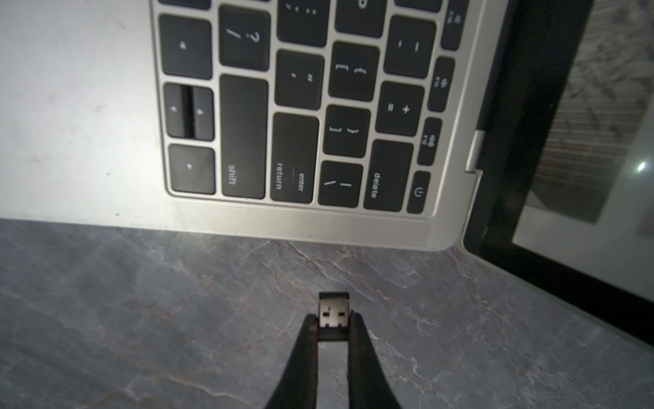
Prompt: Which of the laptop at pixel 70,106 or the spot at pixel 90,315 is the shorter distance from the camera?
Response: the laptop at pixel 70,106

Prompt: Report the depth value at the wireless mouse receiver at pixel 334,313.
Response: 0.090 metres

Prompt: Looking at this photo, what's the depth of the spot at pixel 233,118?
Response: 0.078 metres

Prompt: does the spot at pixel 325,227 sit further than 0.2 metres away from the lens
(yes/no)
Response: no

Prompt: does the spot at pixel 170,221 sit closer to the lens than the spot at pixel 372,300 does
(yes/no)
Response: yes

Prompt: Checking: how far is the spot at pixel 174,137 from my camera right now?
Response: 0.079 metres

